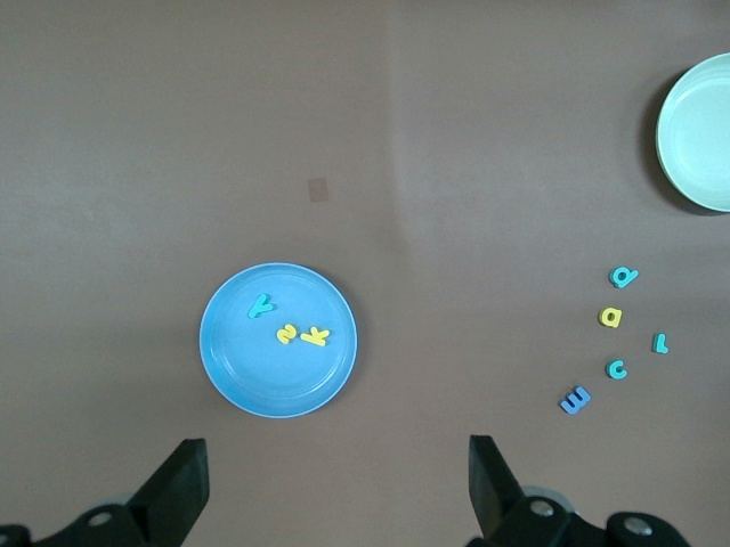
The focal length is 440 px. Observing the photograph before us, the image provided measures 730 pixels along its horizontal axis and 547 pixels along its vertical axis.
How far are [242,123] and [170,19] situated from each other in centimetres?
15.4

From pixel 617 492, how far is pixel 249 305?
1.845 ft

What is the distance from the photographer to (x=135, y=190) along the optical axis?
562mm

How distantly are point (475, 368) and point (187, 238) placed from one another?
413 millimetres

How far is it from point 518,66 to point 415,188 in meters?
0.203

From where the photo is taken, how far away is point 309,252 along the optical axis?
573mm

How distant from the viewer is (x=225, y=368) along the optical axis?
1.873 ft

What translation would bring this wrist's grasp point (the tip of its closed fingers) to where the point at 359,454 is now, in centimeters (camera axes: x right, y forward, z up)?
(-0.1, 42.9, -17.4)

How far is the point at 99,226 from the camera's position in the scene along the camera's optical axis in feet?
1.852

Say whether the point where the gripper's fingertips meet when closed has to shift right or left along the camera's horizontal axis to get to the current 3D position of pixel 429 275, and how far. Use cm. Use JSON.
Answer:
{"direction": "right", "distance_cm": 9.0}

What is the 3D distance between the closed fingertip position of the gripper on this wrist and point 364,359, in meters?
0.423

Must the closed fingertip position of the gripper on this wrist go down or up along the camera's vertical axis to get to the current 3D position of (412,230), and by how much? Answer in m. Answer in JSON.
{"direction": "up", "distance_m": 0.124}

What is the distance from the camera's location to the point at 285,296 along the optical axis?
571 mm

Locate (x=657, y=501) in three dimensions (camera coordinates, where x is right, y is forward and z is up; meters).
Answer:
(0.399, 0.605, -0.309)

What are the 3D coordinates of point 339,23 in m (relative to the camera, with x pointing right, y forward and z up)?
(-0.037, 0.552, 0.321)

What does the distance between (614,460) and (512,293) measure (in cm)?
27.4

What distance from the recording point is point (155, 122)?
0.556m

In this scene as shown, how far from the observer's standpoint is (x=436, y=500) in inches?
23.60

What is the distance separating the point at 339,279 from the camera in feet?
1.890

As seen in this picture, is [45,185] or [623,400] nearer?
[45,185]

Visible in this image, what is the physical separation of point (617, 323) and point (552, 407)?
142 mm

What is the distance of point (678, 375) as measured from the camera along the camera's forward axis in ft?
1.948

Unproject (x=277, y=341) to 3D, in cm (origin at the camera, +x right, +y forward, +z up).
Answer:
(-11.8, 57.5, -8.2)

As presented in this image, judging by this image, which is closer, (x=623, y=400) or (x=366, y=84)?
(x=366, y=84)
